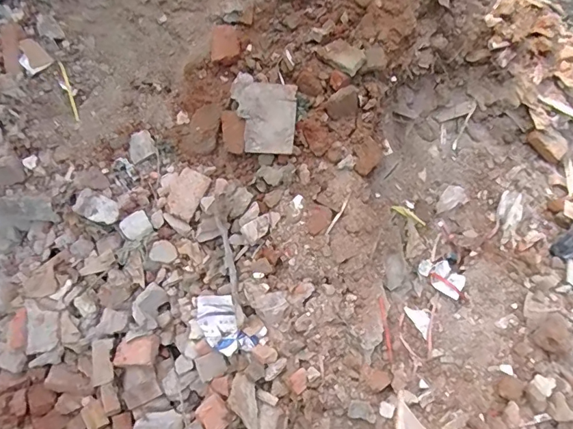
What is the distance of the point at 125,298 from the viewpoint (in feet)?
4.22

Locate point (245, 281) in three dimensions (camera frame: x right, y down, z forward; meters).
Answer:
(-0.111, 0.181, 1.217)

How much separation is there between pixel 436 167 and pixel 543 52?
43.8cm

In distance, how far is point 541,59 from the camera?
1323 mm

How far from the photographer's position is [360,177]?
4.111ft

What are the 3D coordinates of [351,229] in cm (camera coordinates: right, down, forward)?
(18.1, 4.3, 125.5)

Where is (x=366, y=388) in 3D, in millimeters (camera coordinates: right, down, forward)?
(205, 445, 1158)

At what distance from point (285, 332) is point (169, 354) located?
369 millimetres

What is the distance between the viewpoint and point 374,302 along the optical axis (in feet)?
4.10

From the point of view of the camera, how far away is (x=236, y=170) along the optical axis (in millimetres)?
1320

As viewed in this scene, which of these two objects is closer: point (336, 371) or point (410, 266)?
point (336, 371)

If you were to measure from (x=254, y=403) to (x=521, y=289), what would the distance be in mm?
832

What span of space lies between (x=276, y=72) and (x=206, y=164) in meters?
0.34

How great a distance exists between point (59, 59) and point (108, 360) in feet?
3.13

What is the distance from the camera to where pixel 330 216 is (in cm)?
124.9

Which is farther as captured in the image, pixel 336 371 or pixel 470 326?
pixel 470 326

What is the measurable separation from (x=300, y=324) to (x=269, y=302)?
0.328ft

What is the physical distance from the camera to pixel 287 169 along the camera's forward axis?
1245mm

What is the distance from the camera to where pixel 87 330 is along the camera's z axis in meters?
1.32

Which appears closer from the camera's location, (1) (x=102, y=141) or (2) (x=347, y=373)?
(2) (x=347, y=373)

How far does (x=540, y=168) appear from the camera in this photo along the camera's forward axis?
1438 mm
